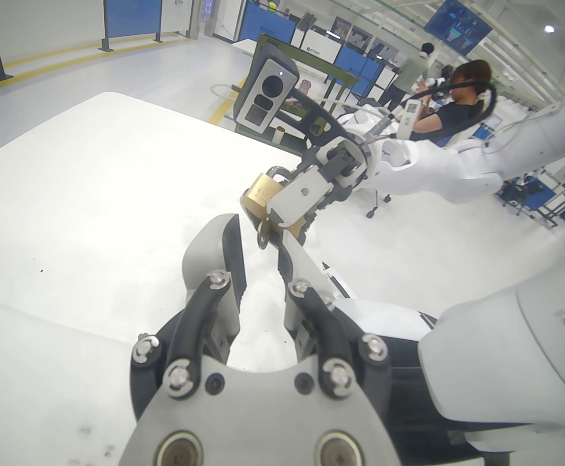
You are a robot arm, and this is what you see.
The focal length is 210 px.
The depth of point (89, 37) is 82.6 inches.
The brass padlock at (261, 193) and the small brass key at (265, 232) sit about 1.1 inches from each other.
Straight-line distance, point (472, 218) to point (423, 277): 88.9 inches.
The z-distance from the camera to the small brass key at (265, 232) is 5.3 inches.
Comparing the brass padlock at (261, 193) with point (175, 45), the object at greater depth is point (175, 45).
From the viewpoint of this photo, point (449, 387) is 12.5 inches away.
